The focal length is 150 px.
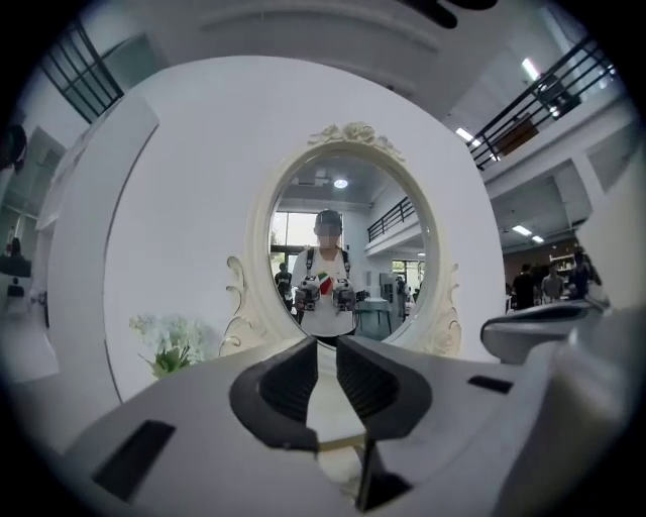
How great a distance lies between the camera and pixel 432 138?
0.529 m

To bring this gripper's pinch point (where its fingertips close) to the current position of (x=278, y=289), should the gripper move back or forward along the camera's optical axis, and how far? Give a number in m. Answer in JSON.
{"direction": "forward", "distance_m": 0.207}

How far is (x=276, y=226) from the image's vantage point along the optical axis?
1.137ft

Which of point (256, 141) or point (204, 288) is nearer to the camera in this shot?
point (204, 288)

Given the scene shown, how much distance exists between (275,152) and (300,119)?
193 mm

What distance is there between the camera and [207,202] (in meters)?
0.323

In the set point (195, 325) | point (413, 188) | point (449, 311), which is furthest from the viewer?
point (413, 188)

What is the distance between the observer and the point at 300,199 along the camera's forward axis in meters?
0.380

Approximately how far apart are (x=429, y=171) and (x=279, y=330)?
2.294 feet

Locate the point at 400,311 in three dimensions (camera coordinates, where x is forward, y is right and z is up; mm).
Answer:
(367, 200, -138)

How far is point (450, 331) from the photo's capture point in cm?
34.6

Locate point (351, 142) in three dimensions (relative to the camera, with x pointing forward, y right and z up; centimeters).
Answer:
(38.6, 8.1, 34.9)

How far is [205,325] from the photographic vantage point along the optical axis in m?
0.271

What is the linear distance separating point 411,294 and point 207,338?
514mm

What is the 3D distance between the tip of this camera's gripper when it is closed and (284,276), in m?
0.243

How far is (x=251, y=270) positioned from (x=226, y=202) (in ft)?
0.634

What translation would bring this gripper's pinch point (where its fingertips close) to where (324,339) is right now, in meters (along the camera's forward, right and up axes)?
(0.214, -0.008, -0.131)

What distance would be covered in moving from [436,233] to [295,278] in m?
0.417

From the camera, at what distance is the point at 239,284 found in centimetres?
29.3

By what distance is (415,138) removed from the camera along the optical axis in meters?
0.493

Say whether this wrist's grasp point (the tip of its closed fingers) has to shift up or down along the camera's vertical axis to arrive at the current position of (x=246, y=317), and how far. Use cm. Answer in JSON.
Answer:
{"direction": "down", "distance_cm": 6.8}

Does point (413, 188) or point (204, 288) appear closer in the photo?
point (204, 288)

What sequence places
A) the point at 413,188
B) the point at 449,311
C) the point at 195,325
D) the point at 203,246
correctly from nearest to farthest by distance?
1. the point at 195,325
2. the point at 203,246
3. the point at 449,311
4. the point at 413,188

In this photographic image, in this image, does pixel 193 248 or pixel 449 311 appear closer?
pixel 193 248

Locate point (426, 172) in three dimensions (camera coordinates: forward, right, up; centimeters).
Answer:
(44.8, 37.0, 31.9)

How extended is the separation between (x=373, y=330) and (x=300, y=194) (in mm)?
399

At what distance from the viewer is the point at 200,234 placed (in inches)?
12.09
